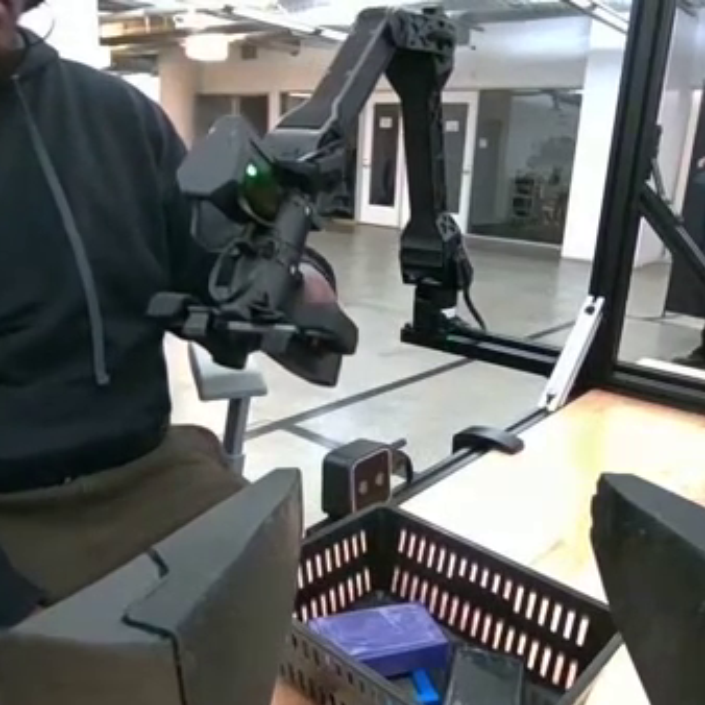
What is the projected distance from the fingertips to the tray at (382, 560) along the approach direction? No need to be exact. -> 23 cm.
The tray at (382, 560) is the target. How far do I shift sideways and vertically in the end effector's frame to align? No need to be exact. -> Left by 1 cm, down by 18 cm.
